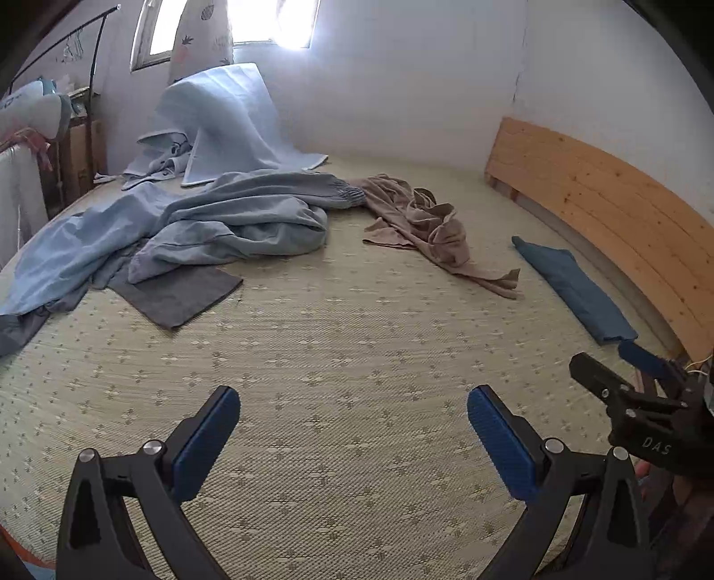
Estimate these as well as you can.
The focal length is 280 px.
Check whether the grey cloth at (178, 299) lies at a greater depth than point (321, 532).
yes
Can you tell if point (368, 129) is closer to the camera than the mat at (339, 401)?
no
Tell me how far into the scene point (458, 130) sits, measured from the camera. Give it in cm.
around 120.0 cm
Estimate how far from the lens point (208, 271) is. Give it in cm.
around 34.9 cm
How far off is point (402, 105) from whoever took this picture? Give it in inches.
around 43.0 in
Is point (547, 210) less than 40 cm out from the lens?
no
